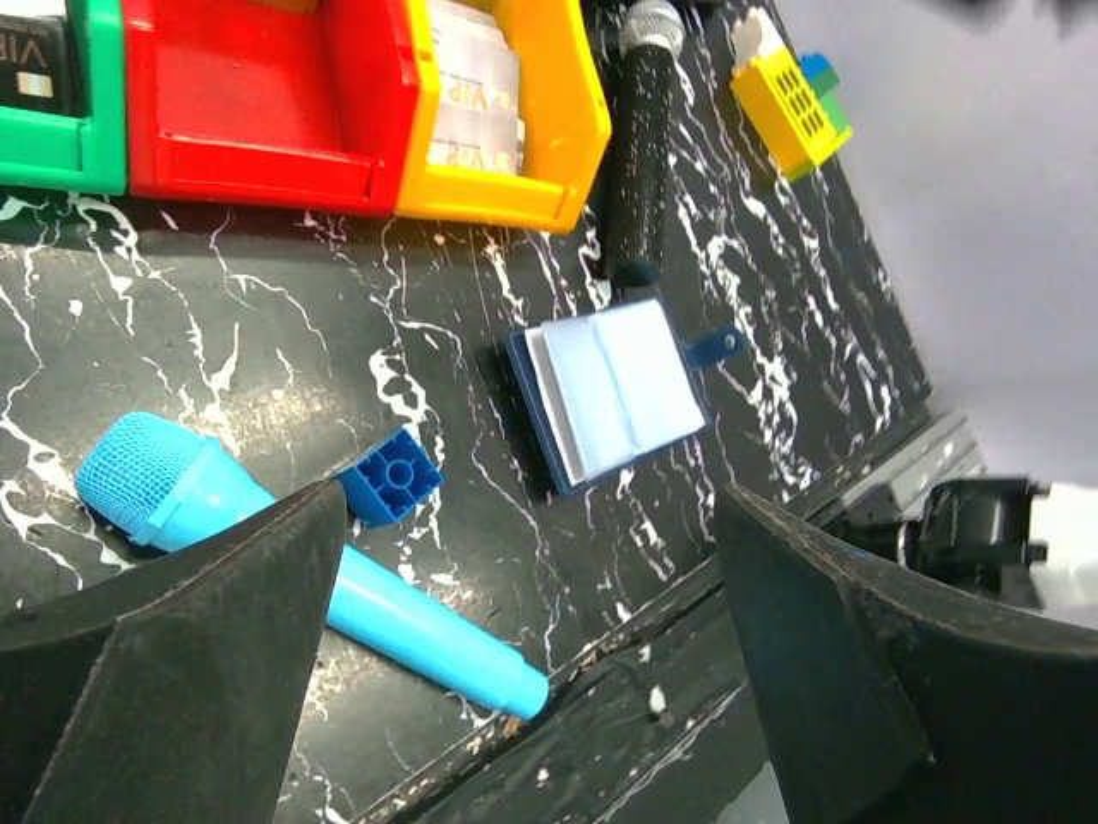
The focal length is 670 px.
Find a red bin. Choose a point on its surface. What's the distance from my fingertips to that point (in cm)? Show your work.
Where the fingertips would meet: at (527, 499), depth: about 14.9 cm
Red bin: at (258, 103), depth: about 34.9 cm
Ahead = object depth - fingertip depth = 34.9 - 14.9 = 20.0 cm
Right of the fingertips: about -14.4 cm
Down from the fingertips: about -18.3 cm
Straight-line distance = sqrt(ahead^2 + right^2 + down^2) = sqrt(20.0^2 + (-14.4)^2 + (-18.3)^2) = 30.7 cm
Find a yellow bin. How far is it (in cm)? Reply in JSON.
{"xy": [561, 103], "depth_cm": 41.0}
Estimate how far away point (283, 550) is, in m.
0.113
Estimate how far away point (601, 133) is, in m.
0.388
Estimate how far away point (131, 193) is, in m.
0.285
